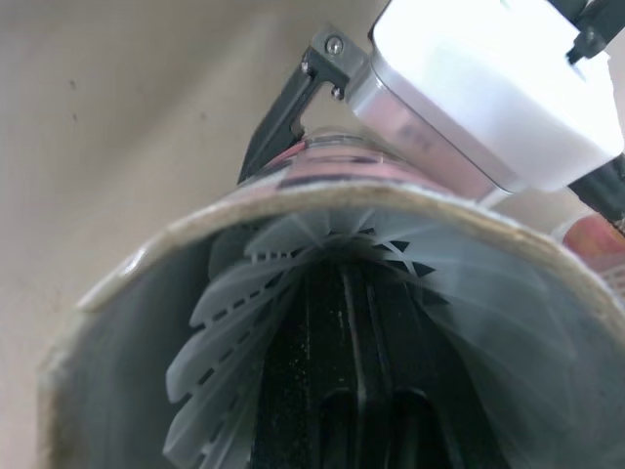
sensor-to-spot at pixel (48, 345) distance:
6 inches
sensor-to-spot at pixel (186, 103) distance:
7 inches
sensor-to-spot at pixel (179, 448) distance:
2 inches
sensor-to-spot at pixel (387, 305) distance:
3 inches
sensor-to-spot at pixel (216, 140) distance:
7 inches
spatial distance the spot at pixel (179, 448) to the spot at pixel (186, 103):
6 inches
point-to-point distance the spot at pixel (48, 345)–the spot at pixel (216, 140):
4 inches
